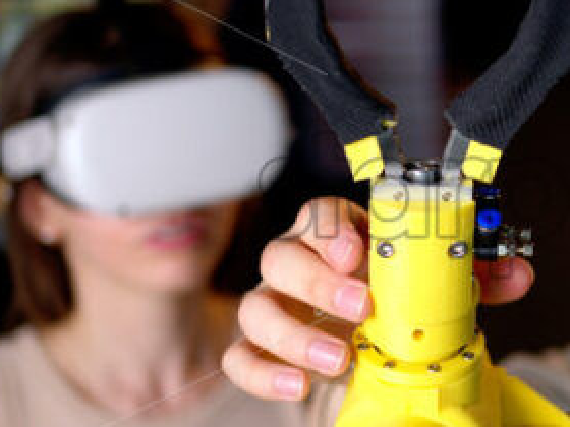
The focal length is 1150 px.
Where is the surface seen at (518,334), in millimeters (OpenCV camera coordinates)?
(230, 121, 1128)

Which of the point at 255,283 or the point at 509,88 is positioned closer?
the point at 509,88

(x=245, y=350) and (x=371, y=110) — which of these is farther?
(x=245, y=350)

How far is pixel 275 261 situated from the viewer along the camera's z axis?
0.68 metres

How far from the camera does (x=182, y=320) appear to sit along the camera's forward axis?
1.14 m

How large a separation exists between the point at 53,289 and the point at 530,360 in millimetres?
491

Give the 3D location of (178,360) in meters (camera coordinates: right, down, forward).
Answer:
(-0.10, 0.14, 1.16)

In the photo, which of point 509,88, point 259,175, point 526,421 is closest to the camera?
point 509,88

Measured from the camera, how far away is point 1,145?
113cm

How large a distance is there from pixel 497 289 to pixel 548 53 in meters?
0.17

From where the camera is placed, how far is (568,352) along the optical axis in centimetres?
123

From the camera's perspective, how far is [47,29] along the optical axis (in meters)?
1.14

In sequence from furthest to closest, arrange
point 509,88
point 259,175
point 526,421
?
point 259,175
point 526,421
point 509,88

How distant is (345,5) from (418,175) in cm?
264

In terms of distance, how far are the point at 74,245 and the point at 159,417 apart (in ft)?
0.63

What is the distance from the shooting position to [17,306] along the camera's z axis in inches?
49.6

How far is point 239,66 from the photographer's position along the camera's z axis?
104 cm

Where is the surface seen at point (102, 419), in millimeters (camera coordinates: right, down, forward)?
(-166, 191, 1112)

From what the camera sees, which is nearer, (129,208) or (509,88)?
(509,88)

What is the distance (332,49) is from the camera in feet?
1.67

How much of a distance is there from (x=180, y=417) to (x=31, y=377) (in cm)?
16

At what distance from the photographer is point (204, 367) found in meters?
1.14

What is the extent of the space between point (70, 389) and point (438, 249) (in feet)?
2.25
